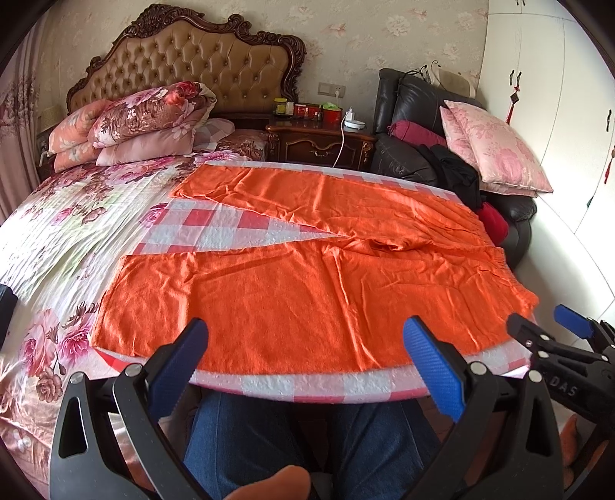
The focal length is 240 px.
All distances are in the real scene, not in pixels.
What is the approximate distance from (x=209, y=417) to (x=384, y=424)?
10.12 inches

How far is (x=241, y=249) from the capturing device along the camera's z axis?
366 millimetres

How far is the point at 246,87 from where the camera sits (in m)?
1.17

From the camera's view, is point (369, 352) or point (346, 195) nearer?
point (369, 352)

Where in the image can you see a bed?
(69, 215)

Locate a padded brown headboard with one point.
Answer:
(192, 58)

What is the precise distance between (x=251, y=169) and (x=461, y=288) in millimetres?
556

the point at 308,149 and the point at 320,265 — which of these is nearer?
the point at 320,265

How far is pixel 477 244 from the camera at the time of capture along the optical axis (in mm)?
457

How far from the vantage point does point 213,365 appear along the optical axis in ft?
0.76

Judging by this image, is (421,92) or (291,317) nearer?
(291,317)

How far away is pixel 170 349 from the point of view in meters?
0.08

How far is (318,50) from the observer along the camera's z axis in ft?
3.52

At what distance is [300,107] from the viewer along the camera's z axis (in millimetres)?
1181

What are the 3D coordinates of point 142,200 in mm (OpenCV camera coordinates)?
(-572, -185, 668)

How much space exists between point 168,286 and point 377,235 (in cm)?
35.9

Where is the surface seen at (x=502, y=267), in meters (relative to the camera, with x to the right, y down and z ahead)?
(0.447, 0.032, 0.405)

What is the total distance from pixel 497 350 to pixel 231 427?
0.41 metres

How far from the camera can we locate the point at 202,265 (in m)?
0.33

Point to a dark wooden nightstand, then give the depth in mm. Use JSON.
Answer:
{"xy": [319, 142], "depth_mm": 1102}
